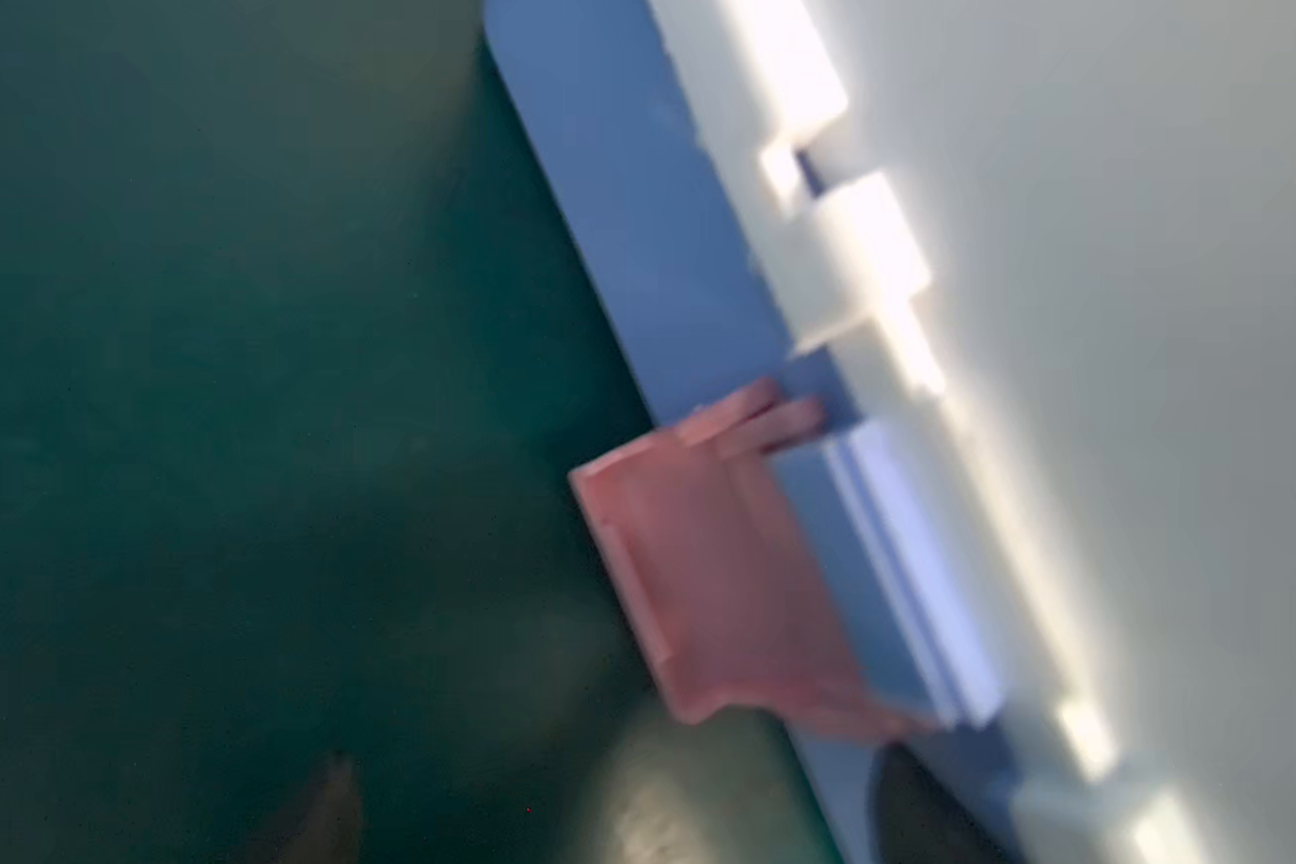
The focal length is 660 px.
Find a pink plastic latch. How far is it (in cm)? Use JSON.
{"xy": [689, 513], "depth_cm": 10.9}
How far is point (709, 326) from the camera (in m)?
0.102
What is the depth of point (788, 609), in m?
0.094
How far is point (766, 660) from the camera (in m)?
0.103
